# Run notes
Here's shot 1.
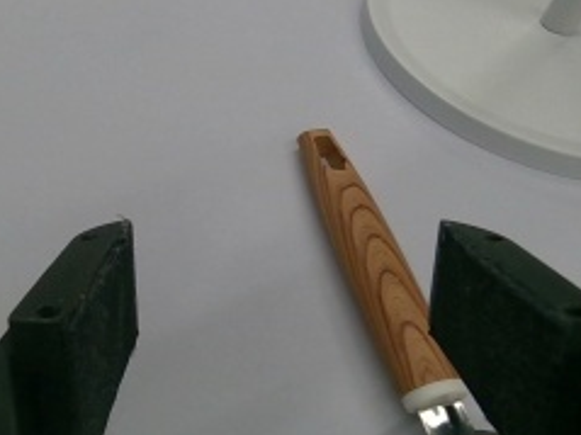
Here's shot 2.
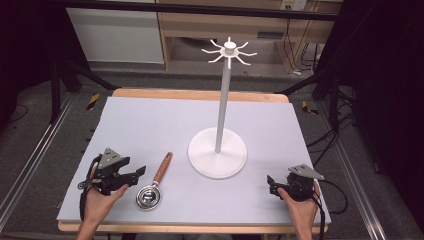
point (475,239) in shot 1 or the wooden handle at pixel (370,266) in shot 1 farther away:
the wooden handle at pixel (370,266) in shot 1
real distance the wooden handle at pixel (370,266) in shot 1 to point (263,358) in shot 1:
1.9 inches
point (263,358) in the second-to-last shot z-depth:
6.9 inches
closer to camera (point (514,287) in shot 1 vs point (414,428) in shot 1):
point (514,287) in shot 1
